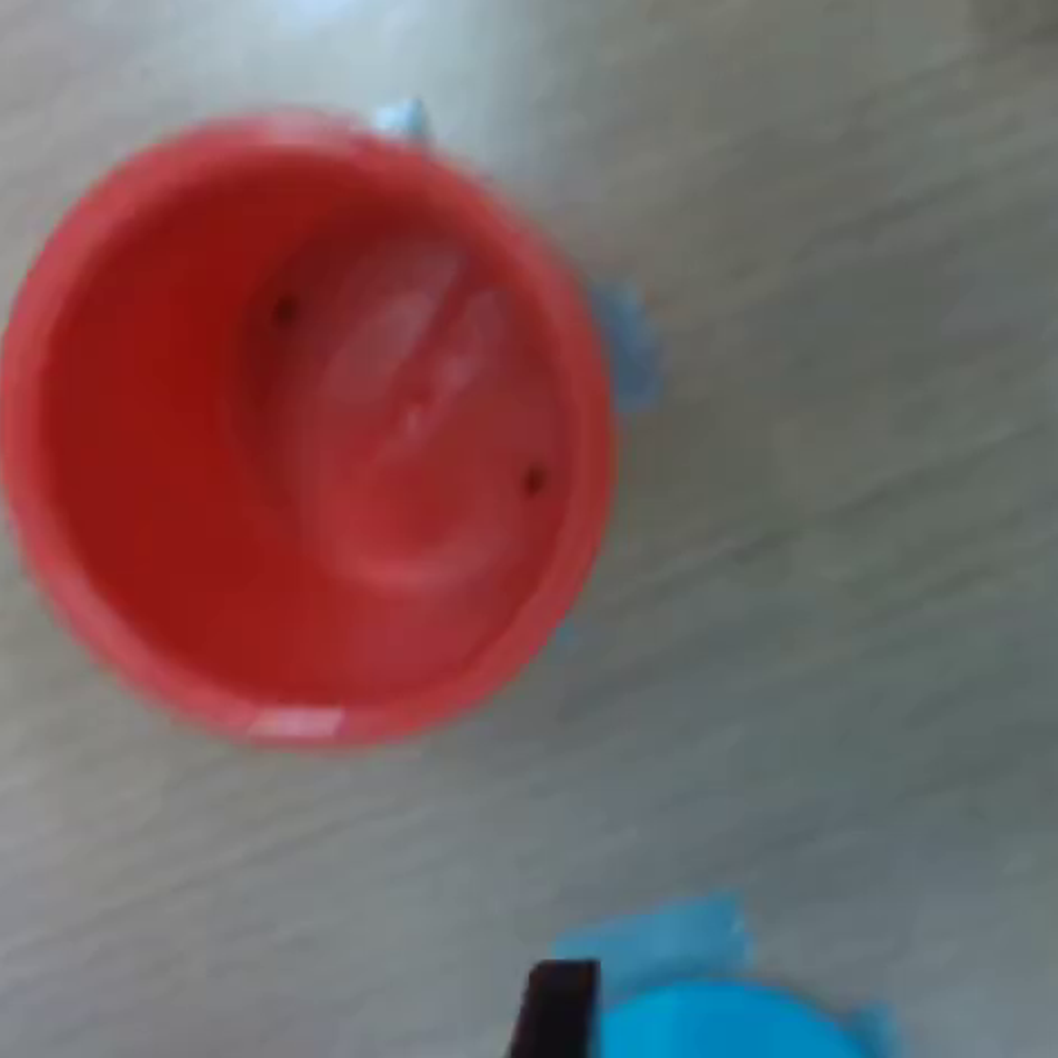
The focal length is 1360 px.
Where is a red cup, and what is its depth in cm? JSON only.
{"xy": [308, 424], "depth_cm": 28.0}
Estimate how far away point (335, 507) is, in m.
0.284
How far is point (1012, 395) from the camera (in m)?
0.279
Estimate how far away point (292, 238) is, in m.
0.260
